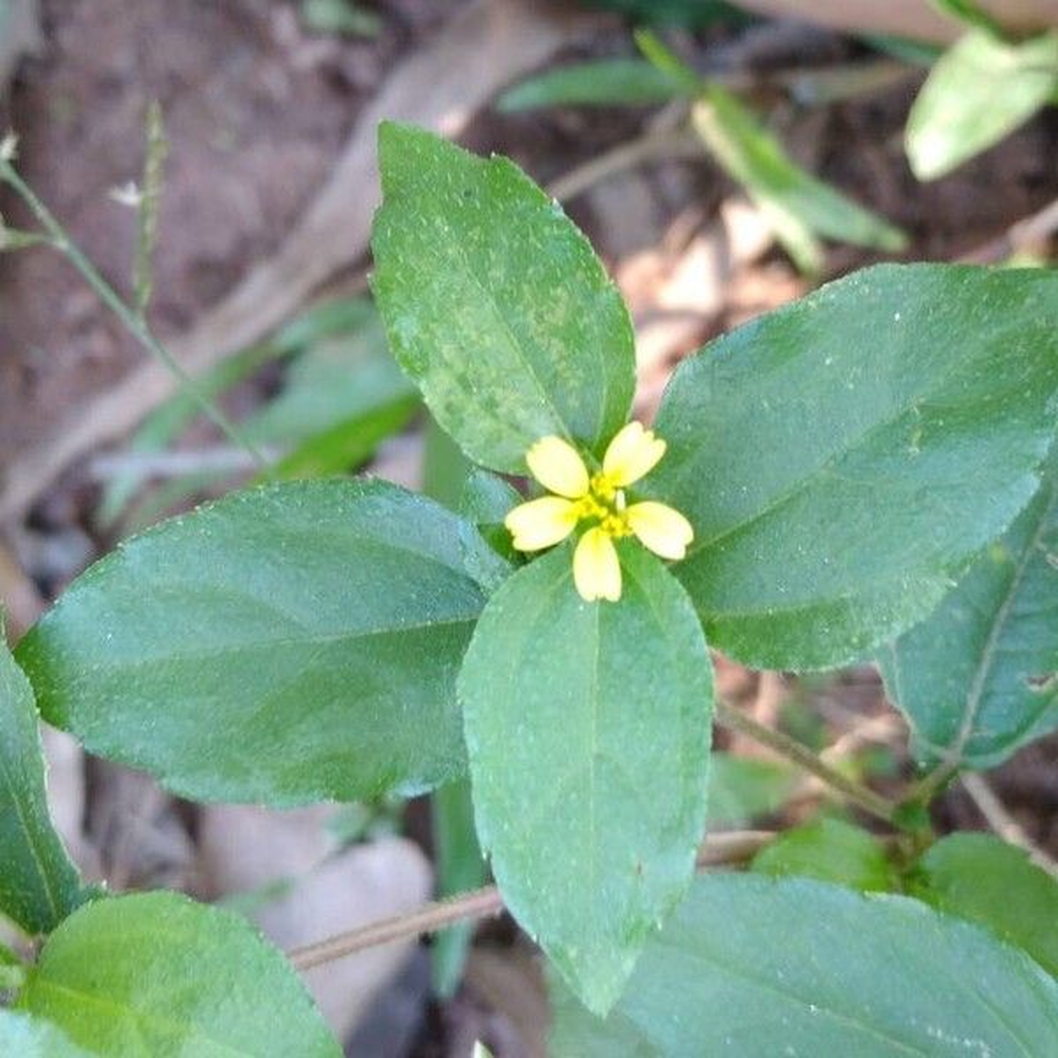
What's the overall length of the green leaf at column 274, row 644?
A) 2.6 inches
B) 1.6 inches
B) 1.6 inches
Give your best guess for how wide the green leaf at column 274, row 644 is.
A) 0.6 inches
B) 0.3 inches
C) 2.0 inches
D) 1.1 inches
D) 1.1 inches
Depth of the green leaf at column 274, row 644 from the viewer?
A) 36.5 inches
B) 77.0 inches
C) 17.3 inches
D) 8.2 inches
D) 8.2 inches
